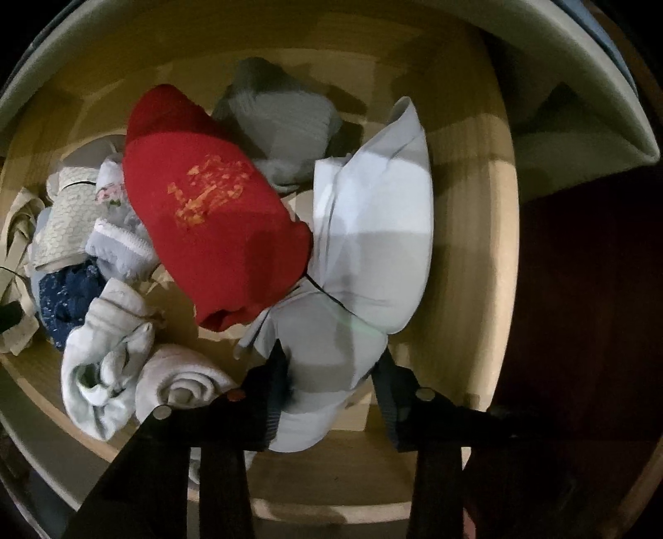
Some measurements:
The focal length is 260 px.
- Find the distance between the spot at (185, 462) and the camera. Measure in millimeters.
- Around 48 millimeters.
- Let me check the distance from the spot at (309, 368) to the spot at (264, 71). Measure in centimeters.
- Around 18.7 centimeters.
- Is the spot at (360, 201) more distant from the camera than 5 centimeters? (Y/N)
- Y.
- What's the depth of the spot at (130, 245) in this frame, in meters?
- Around 0.134 meters.
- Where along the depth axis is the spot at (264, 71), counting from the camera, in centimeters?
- Around 12.7 centimeters.
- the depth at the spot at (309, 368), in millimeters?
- Around 96 millimeters.
